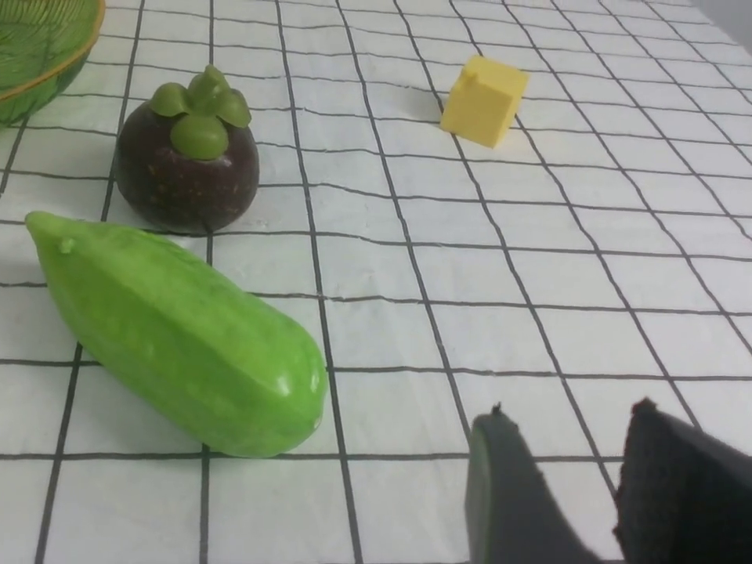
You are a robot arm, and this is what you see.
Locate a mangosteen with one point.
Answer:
(187, 157)
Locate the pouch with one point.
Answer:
No pouch in view
